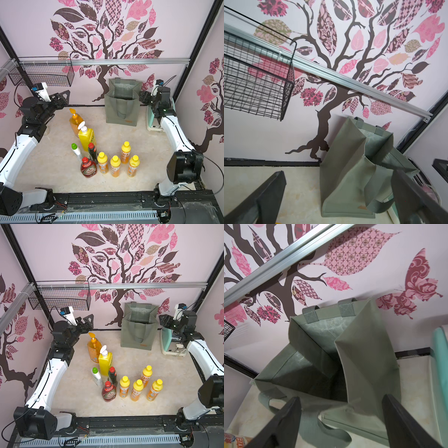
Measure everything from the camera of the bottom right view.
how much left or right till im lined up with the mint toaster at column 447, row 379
right by 167 millimeters
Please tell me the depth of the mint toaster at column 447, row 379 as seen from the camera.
198 millimeters
